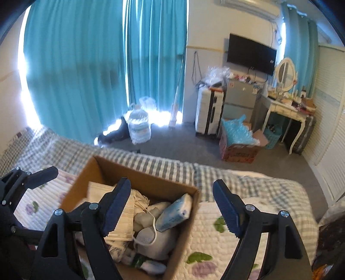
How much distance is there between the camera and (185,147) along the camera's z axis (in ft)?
5.117

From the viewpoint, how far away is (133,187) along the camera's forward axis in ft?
0.872

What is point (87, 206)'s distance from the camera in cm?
6.6

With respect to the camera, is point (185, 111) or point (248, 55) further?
point (185, 111)

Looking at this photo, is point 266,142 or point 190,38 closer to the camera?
point 266,142

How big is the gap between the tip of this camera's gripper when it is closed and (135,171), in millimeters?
108

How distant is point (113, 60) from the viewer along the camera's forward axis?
4.503 feet

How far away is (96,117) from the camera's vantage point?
1.377 metres

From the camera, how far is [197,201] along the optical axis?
19.4 cm

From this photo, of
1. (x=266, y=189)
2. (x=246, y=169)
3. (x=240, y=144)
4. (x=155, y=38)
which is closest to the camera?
(x=266, y=189)

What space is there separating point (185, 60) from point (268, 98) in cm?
119.2

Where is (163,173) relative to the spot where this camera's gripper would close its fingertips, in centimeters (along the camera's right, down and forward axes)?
(-2.4, 4.4, 23.7)

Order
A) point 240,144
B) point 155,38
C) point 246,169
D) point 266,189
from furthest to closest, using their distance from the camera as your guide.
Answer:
1. point 155,38
2. point 246,169
3. point 240,144
4. point 266,189

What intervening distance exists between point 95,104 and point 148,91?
88.8 centimetres

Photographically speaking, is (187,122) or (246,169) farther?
(187,122)

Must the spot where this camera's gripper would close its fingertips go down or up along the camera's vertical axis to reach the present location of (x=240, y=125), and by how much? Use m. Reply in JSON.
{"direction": "up", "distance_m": 0.225}

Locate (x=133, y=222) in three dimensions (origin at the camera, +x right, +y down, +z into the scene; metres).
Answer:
(-0.072, 0.148, 0.211)

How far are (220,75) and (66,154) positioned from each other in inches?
62.55

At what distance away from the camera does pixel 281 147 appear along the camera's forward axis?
1.558 m

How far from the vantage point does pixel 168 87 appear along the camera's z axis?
186.5 centimetres

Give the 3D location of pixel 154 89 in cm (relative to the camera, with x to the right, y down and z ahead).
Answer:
(-27.2, -83.2, 190.6)

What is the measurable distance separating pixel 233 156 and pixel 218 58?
1249 millimetres

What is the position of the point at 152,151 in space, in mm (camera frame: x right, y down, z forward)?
(-219, 76, 1485)

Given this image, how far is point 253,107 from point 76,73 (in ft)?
6.469

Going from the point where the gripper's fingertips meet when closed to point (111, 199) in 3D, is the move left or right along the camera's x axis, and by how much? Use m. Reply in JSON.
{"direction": "left", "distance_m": 0.041}

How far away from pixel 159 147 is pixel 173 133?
1.092ft

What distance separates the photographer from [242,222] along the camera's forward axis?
0.196 ft
